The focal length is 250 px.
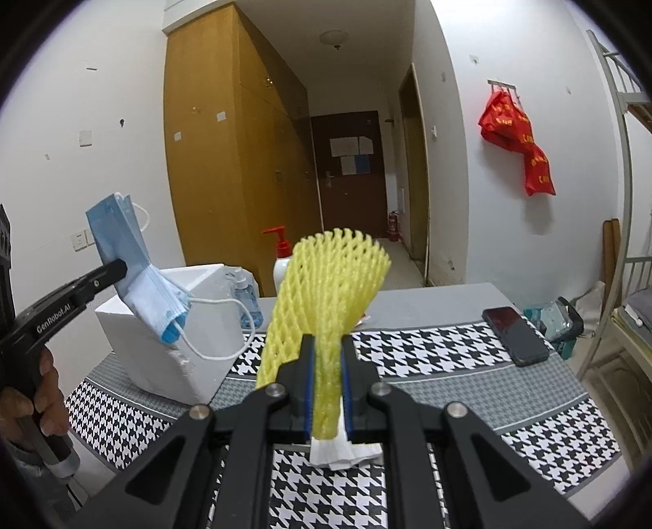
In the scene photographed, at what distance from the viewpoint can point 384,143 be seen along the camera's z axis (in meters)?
3.35

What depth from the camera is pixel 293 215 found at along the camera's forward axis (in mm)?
2424

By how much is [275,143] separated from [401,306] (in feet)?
6.40

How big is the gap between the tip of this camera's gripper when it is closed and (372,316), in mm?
377

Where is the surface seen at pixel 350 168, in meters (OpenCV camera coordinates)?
(0.372, -1.671, 3.593)

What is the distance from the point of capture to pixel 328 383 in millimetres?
105

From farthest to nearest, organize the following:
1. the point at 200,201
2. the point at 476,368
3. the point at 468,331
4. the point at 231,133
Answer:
the point at 200,201 > the point at 231,133 > the point at 468,331 > the point at 476,368

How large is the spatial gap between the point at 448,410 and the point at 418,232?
9.657ft

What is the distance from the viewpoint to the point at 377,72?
2.63 meters

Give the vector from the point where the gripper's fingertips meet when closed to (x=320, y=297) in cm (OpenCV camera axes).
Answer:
(-0.4, -2.6, 0.1)

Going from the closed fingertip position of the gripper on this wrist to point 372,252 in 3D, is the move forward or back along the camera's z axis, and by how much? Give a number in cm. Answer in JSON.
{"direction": "forward", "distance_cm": 2.1}

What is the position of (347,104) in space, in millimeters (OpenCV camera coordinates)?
(322, -2670, 3184)

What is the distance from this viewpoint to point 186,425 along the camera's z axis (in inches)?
2.15

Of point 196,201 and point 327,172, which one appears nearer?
point 196,201

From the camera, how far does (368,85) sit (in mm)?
2996

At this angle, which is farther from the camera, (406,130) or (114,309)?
(406,130)

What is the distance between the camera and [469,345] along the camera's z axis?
362mm

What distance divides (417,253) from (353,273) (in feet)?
9.60

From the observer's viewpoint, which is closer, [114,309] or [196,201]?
[114,309]

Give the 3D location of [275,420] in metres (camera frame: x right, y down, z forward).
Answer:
(-0.016, 0.044, 0.066)

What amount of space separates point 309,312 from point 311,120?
13.348ft

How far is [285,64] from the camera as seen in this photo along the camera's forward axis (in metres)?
2.06

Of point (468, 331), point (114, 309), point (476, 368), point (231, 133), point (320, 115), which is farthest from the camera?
point (320, 115)

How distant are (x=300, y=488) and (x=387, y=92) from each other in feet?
13.43

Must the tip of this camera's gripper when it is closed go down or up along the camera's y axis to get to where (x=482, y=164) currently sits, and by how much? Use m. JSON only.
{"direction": "up", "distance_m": 0.636}

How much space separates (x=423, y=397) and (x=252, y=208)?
1511 mm

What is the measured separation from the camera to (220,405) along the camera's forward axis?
30.6 cm
